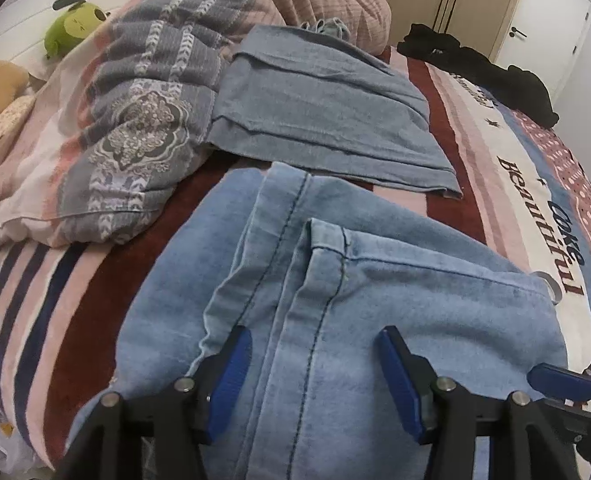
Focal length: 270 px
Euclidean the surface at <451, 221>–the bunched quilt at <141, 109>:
33.3 cm
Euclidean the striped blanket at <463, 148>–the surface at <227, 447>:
48.2 cm
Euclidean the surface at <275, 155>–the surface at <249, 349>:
22.2 cm
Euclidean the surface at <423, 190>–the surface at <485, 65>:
91.5 cm
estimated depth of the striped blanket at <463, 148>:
37.0 cm
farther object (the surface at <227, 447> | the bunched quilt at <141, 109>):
The bunched quilt at <141, 109>
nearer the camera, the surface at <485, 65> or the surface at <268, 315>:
The surface at <268, 315>
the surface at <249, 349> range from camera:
9.8 cm
